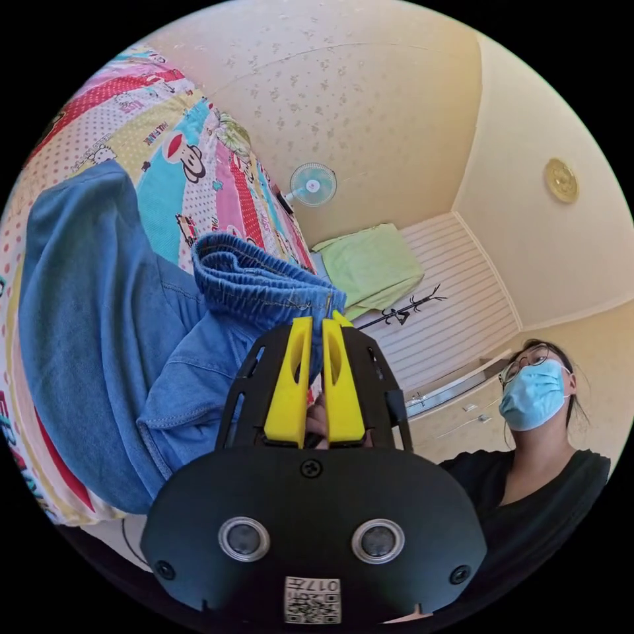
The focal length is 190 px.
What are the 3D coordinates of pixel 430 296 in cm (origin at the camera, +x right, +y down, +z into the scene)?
(128.0, -31.6, 193.2)

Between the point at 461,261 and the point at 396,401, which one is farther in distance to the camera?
the point at 461,261

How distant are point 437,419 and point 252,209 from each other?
5.502 ft

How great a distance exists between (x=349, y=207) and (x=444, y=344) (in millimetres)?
1866

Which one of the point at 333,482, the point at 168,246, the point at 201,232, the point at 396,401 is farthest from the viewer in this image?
the point at 201,232

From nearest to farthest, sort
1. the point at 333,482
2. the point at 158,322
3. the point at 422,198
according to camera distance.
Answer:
the point at 333,482
the point at 158,322
the point at 422,198

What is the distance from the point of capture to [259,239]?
54.0cm

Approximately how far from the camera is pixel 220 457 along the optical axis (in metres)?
0.046

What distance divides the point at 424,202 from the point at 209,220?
246.0 centimetres

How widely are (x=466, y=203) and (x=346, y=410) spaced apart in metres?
2.975

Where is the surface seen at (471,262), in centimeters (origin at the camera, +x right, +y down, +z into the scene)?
(199.8, -81.7, 191.3)

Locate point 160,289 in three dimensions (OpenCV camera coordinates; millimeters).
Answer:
(-185, -40, 165)

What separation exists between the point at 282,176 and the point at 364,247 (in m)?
1.183

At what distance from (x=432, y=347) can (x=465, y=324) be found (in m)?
0.529

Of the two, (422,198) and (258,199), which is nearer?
(258,199)

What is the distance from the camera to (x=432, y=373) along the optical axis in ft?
6.287

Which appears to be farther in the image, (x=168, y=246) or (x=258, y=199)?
(x=258, y=199)

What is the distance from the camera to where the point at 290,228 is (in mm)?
1064

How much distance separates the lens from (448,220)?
203.7 cm

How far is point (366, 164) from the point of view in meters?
1.222

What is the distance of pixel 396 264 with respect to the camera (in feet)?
6.299

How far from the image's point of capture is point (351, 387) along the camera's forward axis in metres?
0.077

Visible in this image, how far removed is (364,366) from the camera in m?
0.086
